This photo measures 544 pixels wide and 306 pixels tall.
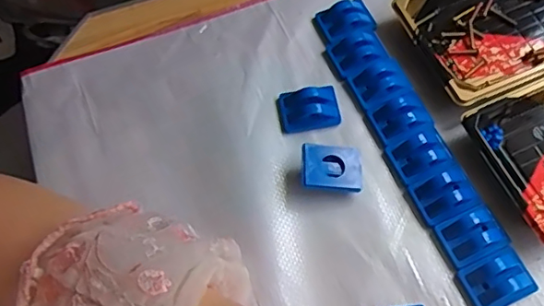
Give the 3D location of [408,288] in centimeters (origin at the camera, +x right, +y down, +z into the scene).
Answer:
(9.2, 9.2, 36.0)

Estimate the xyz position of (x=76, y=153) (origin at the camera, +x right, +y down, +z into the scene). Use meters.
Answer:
(-0.148, 0.000, 0.426)

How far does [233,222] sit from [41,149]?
162mm

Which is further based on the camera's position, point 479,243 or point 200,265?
point 479,243

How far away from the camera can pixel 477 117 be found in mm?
391

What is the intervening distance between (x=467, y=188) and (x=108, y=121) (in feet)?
0.913

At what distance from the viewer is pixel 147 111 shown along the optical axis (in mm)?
436

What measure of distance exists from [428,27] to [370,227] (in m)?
0.190

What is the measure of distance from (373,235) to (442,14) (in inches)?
8.26

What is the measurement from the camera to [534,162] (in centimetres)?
39.4

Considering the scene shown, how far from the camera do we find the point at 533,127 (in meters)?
0.406

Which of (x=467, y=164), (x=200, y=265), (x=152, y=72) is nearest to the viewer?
(x=200, y=265)

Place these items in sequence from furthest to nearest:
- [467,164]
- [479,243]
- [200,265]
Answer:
1. [467,164]
2. [479,243]
3. [200,265]

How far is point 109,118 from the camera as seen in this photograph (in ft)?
1.440

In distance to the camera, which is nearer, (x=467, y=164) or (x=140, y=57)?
(x=467, y=164)

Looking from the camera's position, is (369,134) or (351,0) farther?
(351,0)

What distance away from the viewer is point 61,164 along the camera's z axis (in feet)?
1.385

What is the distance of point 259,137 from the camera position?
41.7 cm

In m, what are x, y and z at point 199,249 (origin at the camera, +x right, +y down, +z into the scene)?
(-0.042, 0.056, 0.320)

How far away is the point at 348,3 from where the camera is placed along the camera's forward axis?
458 mm

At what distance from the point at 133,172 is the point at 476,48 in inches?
11.57

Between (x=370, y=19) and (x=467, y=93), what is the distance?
0.110 meters

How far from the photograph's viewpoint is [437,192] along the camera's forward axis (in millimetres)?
378
